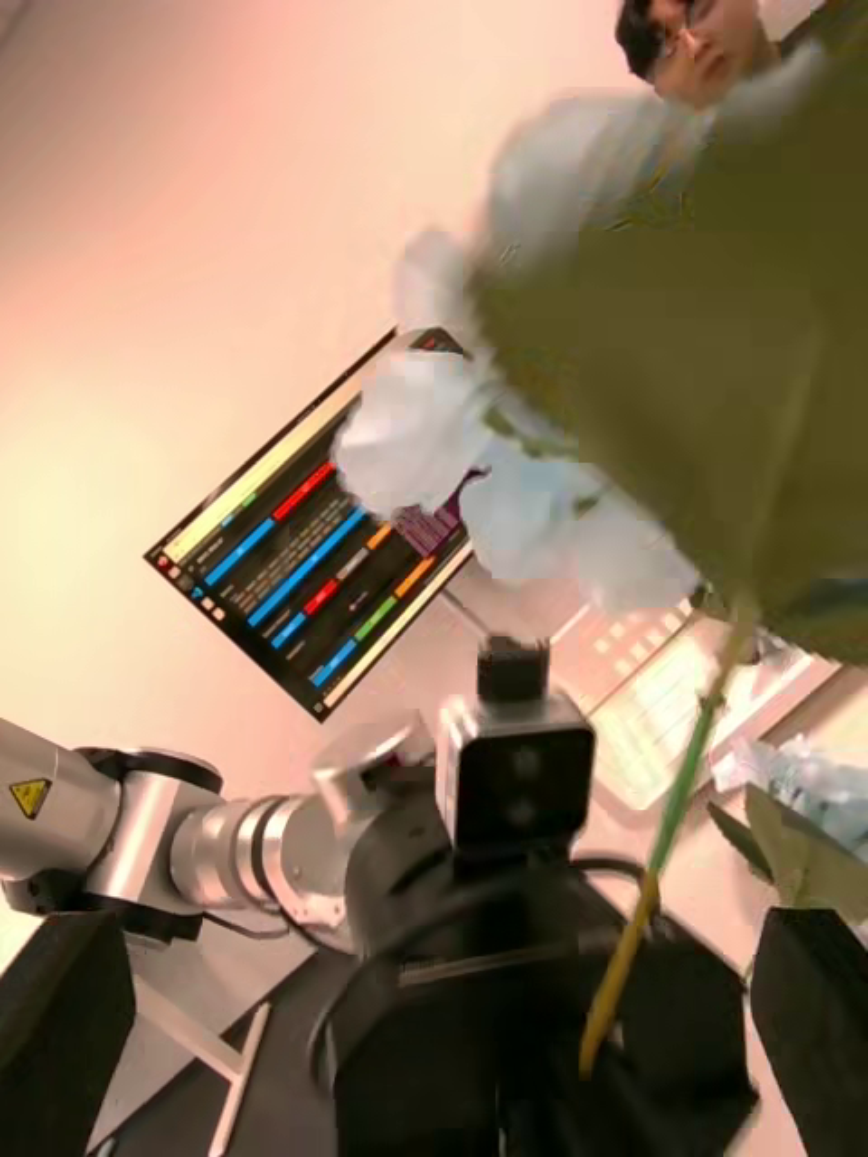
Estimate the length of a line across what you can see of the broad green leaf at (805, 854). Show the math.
Physical span ≈ 4.9 cm
Edges: (778, 892), (821, 834)
Span in the image = √((821 − 778)² + (892 − 834)²) = 72 px
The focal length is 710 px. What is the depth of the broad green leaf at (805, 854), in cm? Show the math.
Distance = focal length × physical span ÷ span in the image = 710 × 4.9 ÷ 72 = 48.3 cm
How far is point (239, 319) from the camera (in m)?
2.24
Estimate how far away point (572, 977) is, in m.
0.18
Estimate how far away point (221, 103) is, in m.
2.09
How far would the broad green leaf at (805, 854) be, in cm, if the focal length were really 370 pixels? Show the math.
Distance = focal length × physical span ÷ span in the image = 370 × 4.9 ÷ 72 = 25.2 cm
